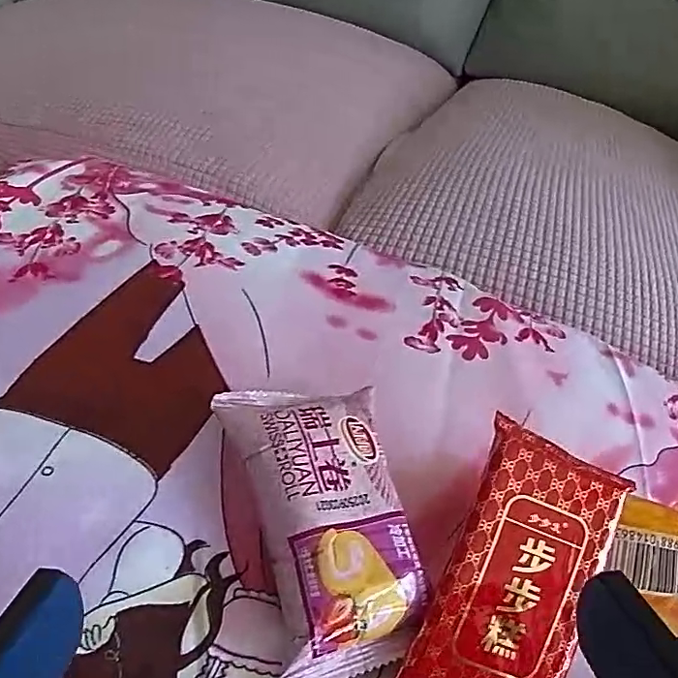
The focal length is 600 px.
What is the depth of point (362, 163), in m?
0.49
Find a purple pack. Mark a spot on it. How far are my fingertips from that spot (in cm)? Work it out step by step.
Where the fingertips would meet: pixel (324, 562), depth ≈ 13.1 cm
Purple pack: pixel (324, 531), depth ≈ 18.5 cm
Ahead = object depth − fingertip depth = 18.5 − 13.1 = 5.4 cm
Right of the fingertips ≈ 0.0 cm
Down from the fingertips ≈ 0.4 cm
Total distance = √(ahead² + right² + down²) = √(5.4² + 0.0² + 0.4²) = 5.4 cm
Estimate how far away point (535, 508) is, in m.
0.19
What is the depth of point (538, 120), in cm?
57.0
